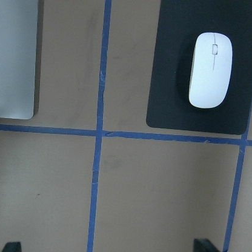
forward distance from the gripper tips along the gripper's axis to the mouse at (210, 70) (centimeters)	27.8
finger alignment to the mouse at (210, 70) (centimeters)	right 17.5, then up 14.0
